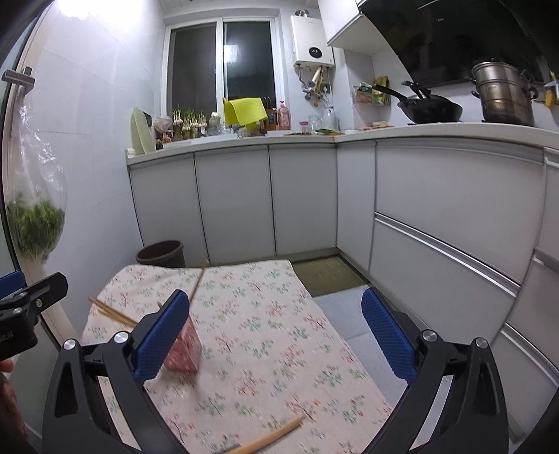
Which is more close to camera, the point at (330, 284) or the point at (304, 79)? The point at (330, 284).
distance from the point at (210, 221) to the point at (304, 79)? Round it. 1.36 metres.
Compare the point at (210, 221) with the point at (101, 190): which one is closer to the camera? The point at (101, 190).
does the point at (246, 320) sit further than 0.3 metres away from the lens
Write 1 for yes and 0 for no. 1
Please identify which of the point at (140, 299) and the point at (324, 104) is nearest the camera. The point at (140, 299).
